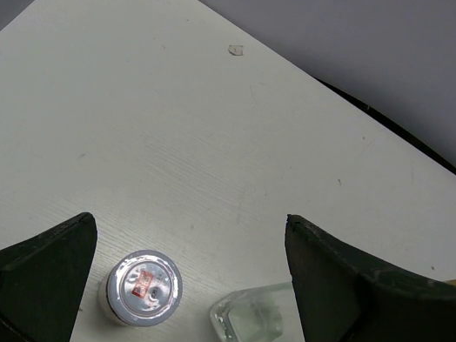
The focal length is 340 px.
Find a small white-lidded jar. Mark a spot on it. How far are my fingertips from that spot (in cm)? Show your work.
Where the fingertips would meet: pixel (189, 221), depth: about 14.9 cm
Small white-lidded jar: pixel (141, 291), depth: about 27.5 cm
Ahead = object depth - fingertip depth = 27.5 - 14.9 = 12.6 cm
Right of the fingertips: about -4.3 cm
Down from the fingertips: about 7.1 cm
Straight-line distance = sqrt(ahead^2 + right^2 + down^2) = sqrt(12.6^2 + (-4.3)^2 + 7.1^2) = 15.1 cm
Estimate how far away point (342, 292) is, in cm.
8.5
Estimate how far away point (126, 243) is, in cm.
37.9
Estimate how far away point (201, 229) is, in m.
0.417
